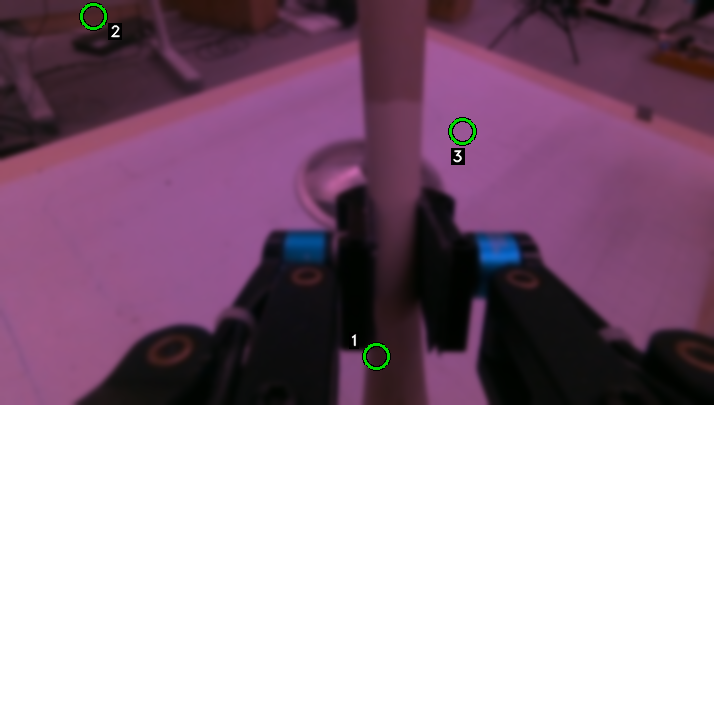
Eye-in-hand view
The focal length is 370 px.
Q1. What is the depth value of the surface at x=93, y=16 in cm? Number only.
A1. 204.6

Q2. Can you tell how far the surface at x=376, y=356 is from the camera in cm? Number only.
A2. 10.4

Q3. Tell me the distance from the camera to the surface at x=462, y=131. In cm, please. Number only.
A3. 46.2

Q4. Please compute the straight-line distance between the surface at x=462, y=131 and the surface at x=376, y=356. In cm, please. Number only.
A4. 40.1

